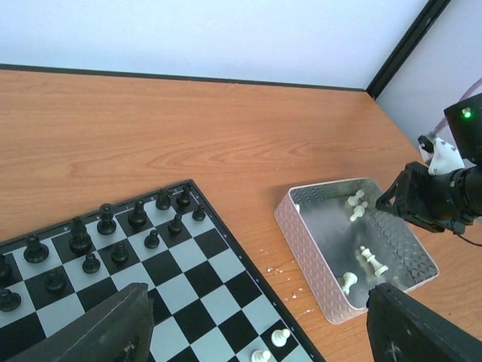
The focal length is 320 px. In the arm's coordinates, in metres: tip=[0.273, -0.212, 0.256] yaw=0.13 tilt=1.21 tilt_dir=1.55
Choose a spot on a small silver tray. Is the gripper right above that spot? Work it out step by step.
Small silver tray: at (324, 239)
Spot straight below the gripper: below the picture
Gap right in the picture: about 0.186 m
Gap up in the picture: about 0.215 m
Picture right, in the arm's axes = (cos(yaw), sin(yaw)) = (cos(0.13), sin(0.13)) = (0.992, 0.130)
Picture up, in the arm's axes = (-sin(yaw), cos(yaw)) = (-0.130, 0.992)
Move = gap right * picture right + gap up * picture up = 0.186 * (0.992, 0.130) + 0.215 * (-0.130, 0.992) = (0.157, 0.237) m
New position = tip + move = (0.273, -0.212) + (0.157, 0.237) = (0.430, 0.025) m
Distance to move = sqrt(0.157^2 + 0.237^2) = 0.284 m
Lined up (within 0.02 m)? 0.284 >= 0.02, so no
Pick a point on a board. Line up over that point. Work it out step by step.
Board: at (218, 312)
Spot straight below the gripper: below the picture
Gap right in the picture: about 0.040 m
Gap up in the picture: about 0.088 m
Picture right, in the arm's axes = (cos(yaw), sin(yaw)) = (cos(0.13), sin(0.13)) = (0.992, 0.130)
Picture up, in the arm's axes = (-sin(yaw), cos(yaw)) = (-0.130, 0.992)
Move = gap right * picture right + gap up * picture up = 0.040 * (0.992, 0.130) + 0.088 * (-0.130, 0.992) = (0.028, 0.092) m
New position = tip + move = (0.273, -0.212) + (0.028, 0.092) = (0.301, -0.120) m
Distance to move = sqrt(0.028^2 + 0.092^2) = 0.096 m
Lined up to begin with (within 0.02 m)? 0.096 >= 0.02, so no
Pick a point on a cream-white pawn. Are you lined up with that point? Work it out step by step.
Cream-white pawn: at (279, 336)
Spot straight below the gripper: below the picture
Gap right in the picture: about 0.102 m
Gap up in the picture: about 0.067 m
Picture right, in the arm's axes = (cos(yaw), sin(yaw)) = (cos(0.13), sin(0.13)) = (0.992, 0.130)
Picture up, in the arm's axes = (-sin(yaw), cos(yaw)) = (-0.130, 0.992)
Move = gap right * picture right + gap up * picture up = 0.102 * (0.992, 0.130) + 0.067 * (-0.130, 0.992) = (0.092, 0.080) m
New position = tip + move = (0.273, -0.212) + (0.092, 0.080) = (0.365, -0.132) m
Distance to move = sqrt(0.092^2 + 0.080^2) = 0.122 m
Lined up (within 0.02 m)? 0.122 >= 0.02, so no
